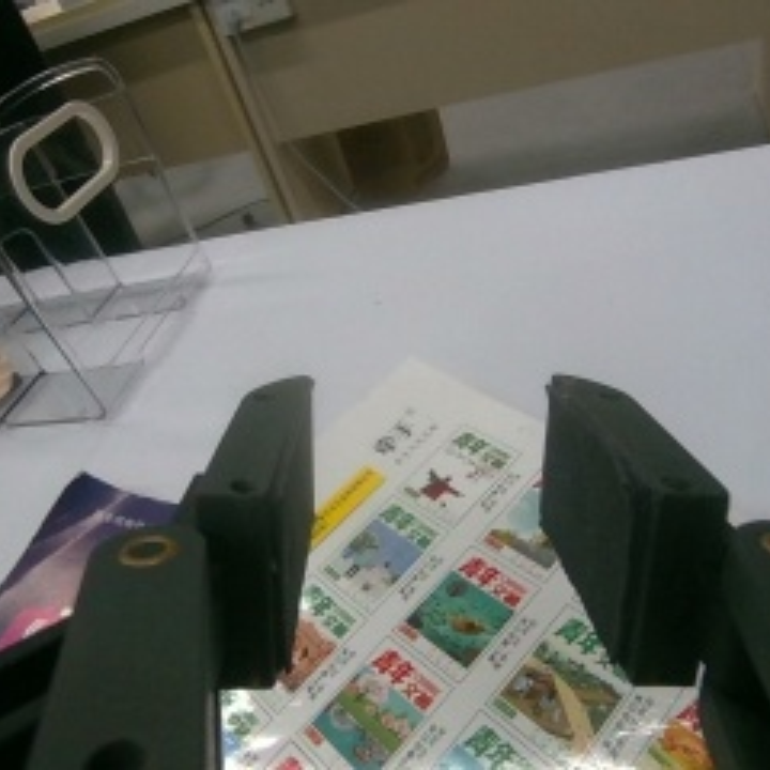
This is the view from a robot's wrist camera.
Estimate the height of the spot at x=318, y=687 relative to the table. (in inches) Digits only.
1.0

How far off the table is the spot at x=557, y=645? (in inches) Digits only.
0.9

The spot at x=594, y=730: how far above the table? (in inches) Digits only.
0.8

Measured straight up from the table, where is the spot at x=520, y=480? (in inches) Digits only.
1.0

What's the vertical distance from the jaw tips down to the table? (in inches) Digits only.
4.6

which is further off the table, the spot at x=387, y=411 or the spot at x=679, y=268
spot at x=387, y=411

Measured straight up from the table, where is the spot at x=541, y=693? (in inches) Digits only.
0.9

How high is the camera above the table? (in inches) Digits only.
7.6

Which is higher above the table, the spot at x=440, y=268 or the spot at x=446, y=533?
spot at x=446, y=533

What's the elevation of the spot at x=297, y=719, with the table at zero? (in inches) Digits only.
0.9

